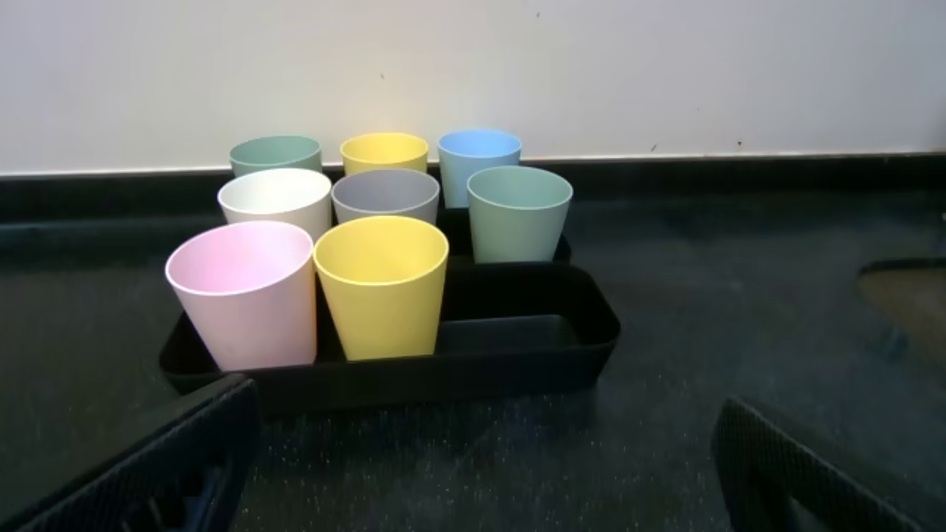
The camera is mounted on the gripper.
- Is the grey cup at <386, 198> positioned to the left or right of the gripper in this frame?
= left
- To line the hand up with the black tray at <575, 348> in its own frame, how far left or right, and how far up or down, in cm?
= 5.5 right / 9.2 down
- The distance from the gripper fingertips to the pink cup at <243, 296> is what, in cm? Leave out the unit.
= 18.0
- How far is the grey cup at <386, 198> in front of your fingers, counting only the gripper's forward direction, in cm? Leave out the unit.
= 29.3
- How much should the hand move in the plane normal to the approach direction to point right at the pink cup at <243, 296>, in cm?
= 11.8 left / 4.5 down
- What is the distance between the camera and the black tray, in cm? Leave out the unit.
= 27.9
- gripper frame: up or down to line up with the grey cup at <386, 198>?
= down
